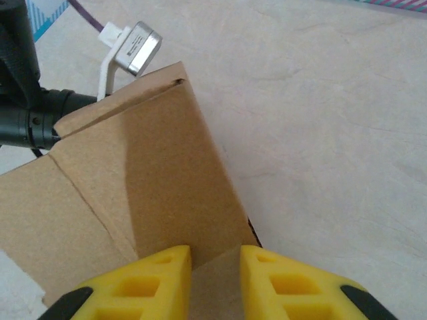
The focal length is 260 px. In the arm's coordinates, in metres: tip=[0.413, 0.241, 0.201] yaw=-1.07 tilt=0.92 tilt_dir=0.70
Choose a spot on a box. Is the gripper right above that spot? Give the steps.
Box: pixel (147, 174)
Going straight down, the gripper lands at: (215, 260)
Offset right in the image ≈ -0.016 m
Offset up in the image ≈ 0.025 m
Image right, in the arm's axes = (cos(yaw), sin(yaw)) = (cos(-1.07), sin(-1.07)) = (0.480, -0.877)
Image up, in the arm's axes = (-sin(yaw), cos(yaw)) = (0.877, 0.480)
Move = offset right × image right + offset up × image up = -0.016 × (0.480, -0.877) + 0.025 × (0.877, 0.480) = (0.014, 0.026) m
Goal = tip + move = (0.413, 0.241) + (0.014, 0.026) = (0.427, 0.267) m
Distance to move = √(0.014² + 0.026²) = 0.030 m
Lined up (within 0.02 m)? 0.030 ≥ 0.02, so no
